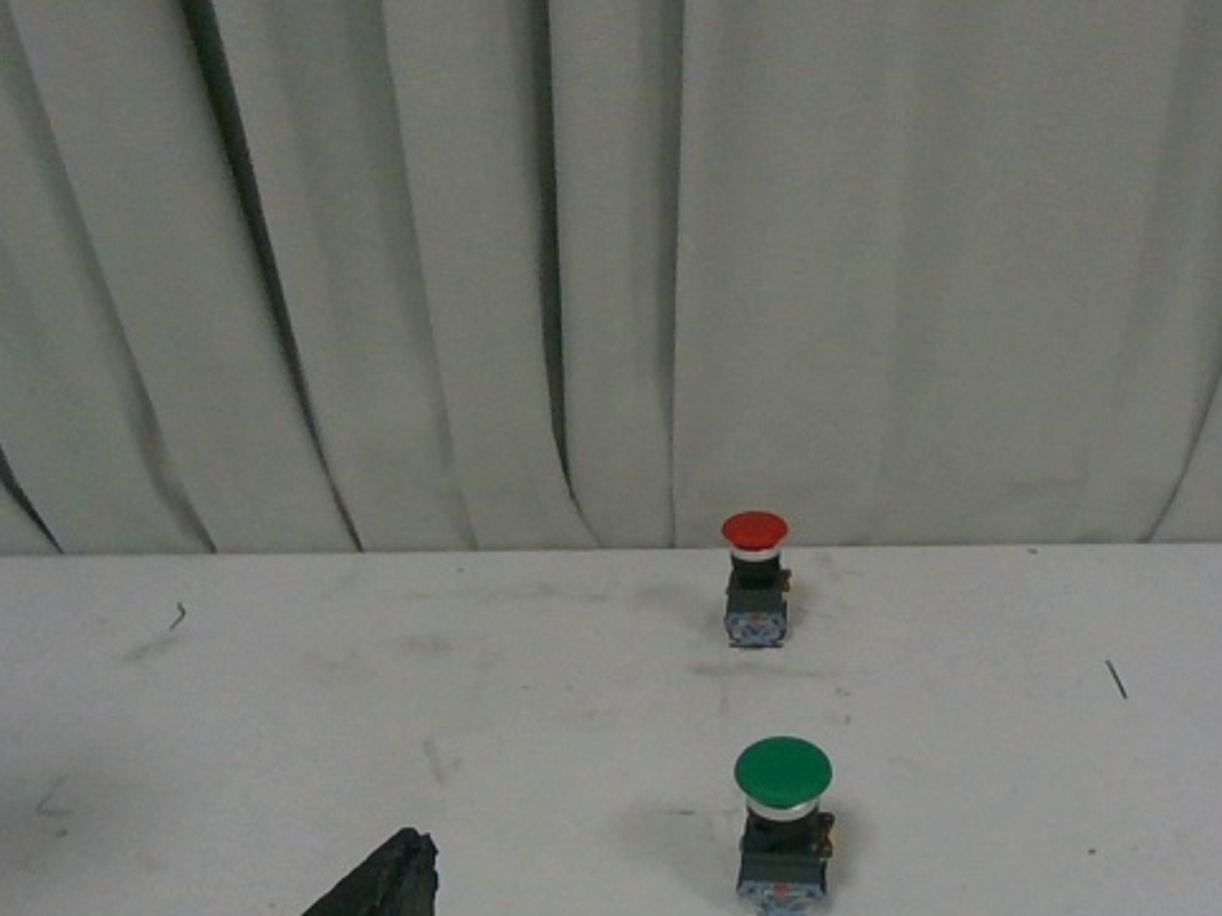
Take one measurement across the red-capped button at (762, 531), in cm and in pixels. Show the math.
Real size: about 3.8 cm
Edges: (722, 531), (788, 531)
Apparent size = 788 - 722 = 66 px
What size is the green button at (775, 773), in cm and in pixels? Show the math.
Real size: about 3.7 cm
Edges: (734, 773), (831, 773)
Apparent size = 831 - 734 = 97 px
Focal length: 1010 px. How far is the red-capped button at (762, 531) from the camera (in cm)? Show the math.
Depth = focal length * real size / apparent size = 1010 * 3.8 / 66 = 58.2 cm
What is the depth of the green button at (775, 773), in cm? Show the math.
Depth = focal length * real size / apparent size = 1010 * 3.7 / 97 = 38.5 cm
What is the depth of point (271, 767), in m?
0.526
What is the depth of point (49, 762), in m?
0.535
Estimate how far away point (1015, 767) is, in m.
0.506
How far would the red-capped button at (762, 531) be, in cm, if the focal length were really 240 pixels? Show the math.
Depth = focal length * real size / apparent size = 240 * 3.8 / 66 = 13.8 cm
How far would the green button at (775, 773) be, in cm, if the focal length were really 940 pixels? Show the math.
Depth = focal length * real size / apparent size = 940 * 3.7 / 97 = 35.9 cm
